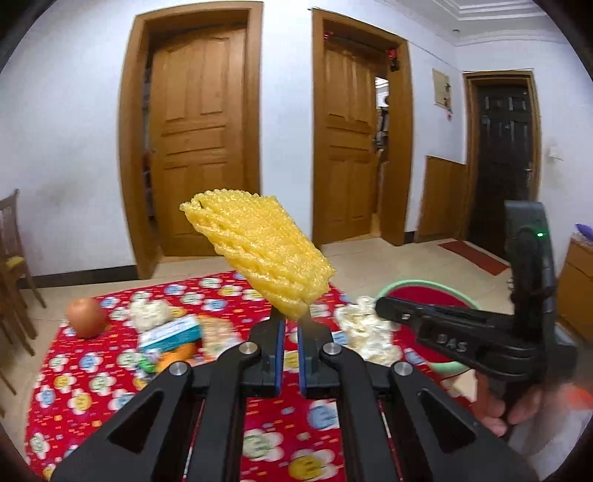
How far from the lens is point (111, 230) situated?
1.232m

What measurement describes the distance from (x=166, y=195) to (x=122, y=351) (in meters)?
1.673

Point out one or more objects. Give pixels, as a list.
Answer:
- yellow foam net [259,252]
- wooden chair [11,260]

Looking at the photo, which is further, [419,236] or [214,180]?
[419,236]

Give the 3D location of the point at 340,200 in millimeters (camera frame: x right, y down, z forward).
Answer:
(427, -405, 2016)

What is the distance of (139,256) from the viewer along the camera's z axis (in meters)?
1.378

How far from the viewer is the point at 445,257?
1.795 meters

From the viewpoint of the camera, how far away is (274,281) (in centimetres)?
9.6

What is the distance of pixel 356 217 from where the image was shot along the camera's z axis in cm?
218.6

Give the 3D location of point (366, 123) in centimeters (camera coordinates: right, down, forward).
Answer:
(69.5, -116.9, 187.9)

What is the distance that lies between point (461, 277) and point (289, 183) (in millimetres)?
1535

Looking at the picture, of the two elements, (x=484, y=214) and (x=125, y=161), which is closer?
(x=125, y=161)

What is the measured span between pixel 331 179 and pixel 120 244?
1.769 m

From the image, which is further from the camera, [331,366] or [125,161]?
[125,161]

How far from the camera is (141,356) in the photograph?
20.4cm

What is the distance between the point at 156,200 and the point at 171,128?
60.3 centimetres

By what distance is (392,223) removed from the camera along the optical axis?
2.087 meters

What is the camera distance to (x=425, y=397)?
5.0cm
